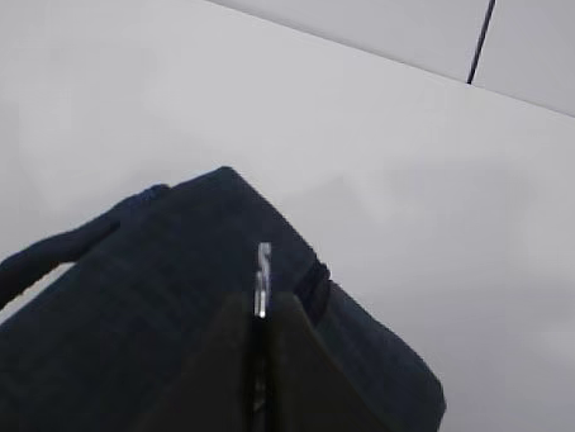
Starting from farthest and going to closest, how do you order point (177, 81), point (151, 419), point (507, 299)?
point (177, 81) → point (507, 299) → point (151, 419)

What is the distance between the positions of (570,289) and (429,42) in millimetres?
233

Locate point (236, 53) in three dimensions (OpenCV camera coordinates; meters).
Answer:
(-0.047, -0.149, 0.568)

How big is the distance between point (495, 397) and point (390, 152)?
0.652 feet

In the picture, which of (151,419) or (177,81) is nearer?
(151,419)

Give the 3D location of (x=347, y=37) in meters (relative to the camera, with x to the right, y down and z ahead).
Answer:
(0.054, -0.160, 0.557)

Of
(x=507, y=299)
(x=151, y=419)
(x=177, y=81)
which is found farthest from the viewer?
(x=177, y=81)

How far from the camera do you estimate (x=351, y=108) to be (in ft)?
1.675

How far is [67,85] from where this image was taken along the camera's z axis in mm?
546

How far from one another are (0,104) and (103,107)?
0.303ft

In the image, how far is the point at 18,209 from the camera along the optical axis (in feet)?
1.477

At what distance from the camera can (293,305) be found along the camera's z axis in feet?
0.361

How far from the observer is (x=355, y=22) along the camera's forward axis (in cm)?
54.0

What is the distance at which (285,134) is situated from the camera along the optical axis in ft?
1.620

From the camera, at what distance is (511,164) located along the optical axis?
0.462 meters

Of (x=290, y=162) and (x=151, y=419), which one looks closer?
(x=151, y=419)

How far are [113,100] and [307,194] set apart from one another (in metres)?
0.199

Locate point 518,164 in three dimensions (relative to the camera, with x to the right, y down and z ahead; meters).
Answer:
(0.168, -0.038, 0.461)

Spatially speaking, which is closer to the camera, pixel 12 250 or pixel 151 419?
pixel 151 419

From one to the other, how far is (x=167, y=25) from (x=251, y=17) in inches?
3.23

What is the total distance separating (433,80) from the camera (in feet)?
1.737

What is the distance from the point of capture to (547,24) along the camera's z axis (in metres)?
0.452

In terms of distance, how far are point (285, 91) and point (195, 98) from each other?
77 millimetres
